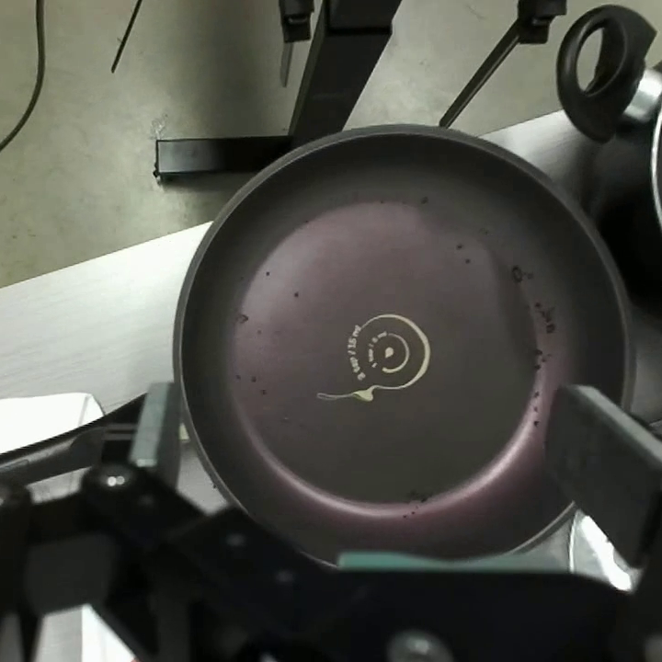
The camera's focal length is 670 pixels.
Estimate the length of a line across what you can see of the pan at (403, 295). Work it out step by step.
Real size ≈ 30.4 cm
Edges: (173, 347), (628, 337)
Size in pixels = √((628 - 173)² + (347 - 337)²) = 455 px
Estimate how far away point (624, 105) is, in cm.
41.4
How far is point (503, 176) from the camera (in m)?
0.468
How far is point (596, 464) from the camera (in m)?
0.139
